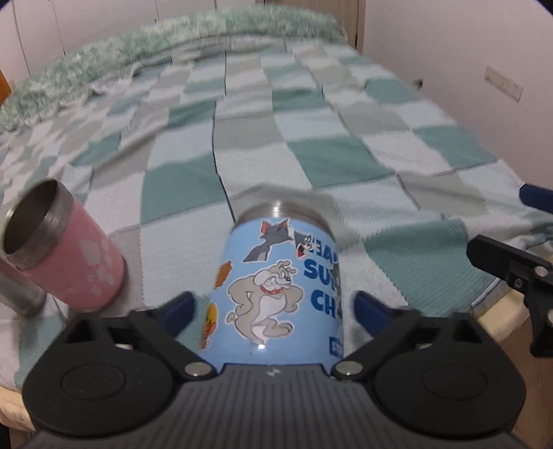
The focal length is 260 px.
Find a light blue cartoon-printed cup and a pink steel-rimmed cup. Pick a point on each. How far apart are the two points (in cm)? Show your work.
Light blue cartoon-printed cup: at (275, 311), depth ≈ 10.3 cm
Pink steel-rimmed cup: at (75, 245), depth ≈ 15.2 cm
Gap in the image plane ≈ 15.2 cm
Depth gap = 15.2 - 10.3 = 4.9 cm
Total distance = √(gap in the image plane² + depth gap²) = √(15.2² + 4.9²) = 16.0 cm
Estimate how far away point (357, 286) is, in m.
0.20
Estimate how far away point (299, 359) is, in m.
0.09
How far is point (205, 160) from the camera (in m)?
0.33
